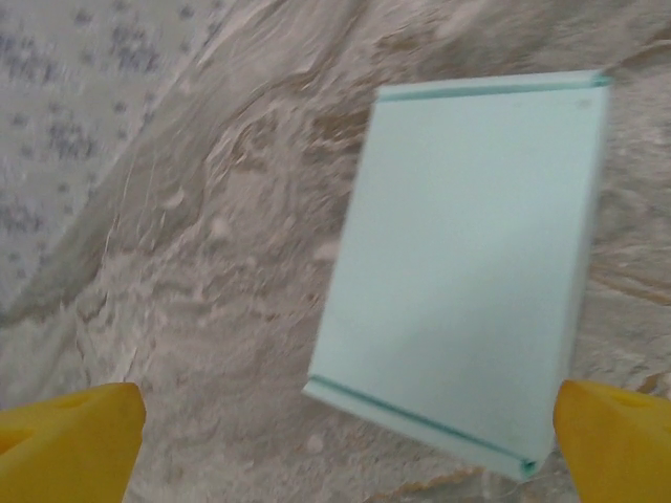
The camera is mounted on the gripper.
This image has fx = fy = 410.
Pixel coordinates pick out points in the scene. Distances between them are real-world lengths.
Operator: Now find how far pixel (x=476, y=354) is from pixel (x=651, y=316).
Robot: 0.076m
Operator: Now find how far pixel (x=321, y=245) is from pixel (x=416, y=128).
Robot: 0.100m
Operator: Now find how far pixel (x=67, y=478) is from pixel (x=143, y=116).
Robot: 0.416m
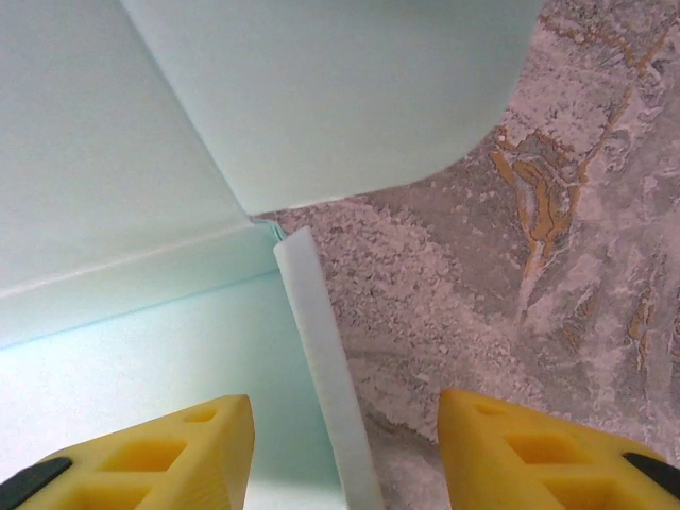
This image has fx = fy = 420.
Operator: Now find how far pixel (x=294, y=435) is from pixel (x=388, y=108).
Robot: 0.089m
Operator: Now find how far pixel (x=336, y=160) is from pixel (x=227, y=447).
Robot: 0.071m
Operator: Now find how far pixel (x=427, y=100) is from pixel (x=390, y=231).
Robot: 0.035m
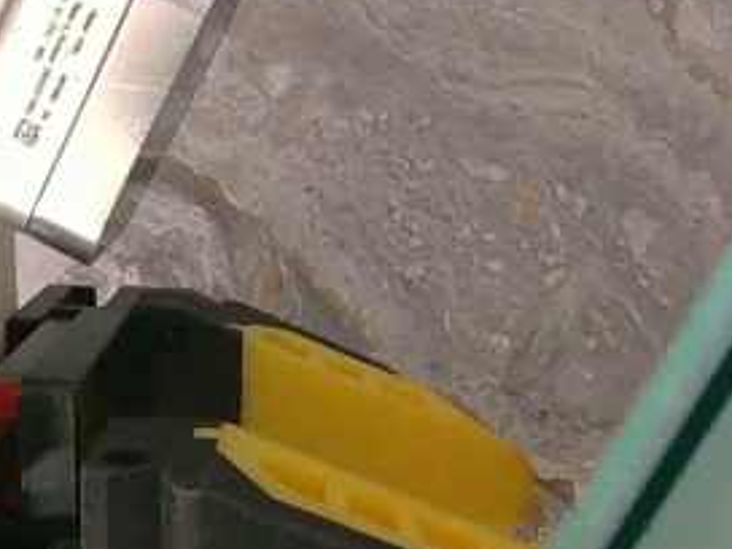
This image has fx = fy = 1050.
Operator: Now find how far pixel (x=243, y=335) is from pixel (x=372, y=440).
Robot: 0.031m
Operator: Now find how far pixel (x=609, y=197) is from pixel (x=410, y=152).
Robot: 0.058m
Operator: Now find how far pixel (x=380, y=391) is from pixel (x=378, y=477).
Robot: 0.016m
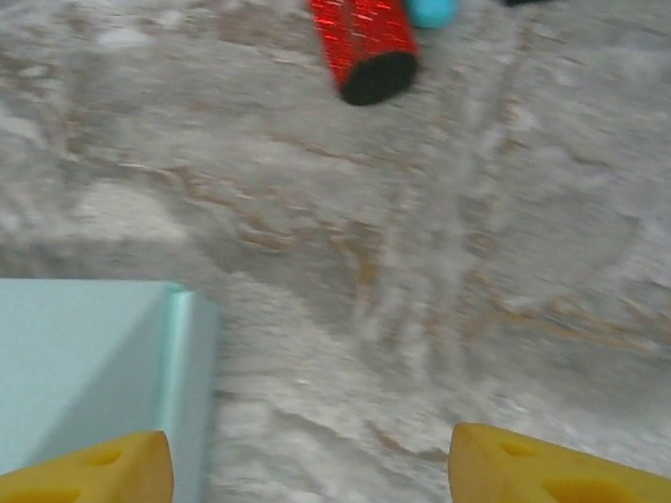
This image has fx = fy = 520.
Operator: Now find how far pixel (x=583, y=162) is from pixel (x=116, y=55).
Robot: 0.255m
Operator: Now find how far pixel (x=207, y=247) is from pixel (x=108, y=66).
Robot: 0.136m
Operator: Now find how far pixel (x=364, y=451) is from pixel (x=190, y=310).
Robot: 0.089m
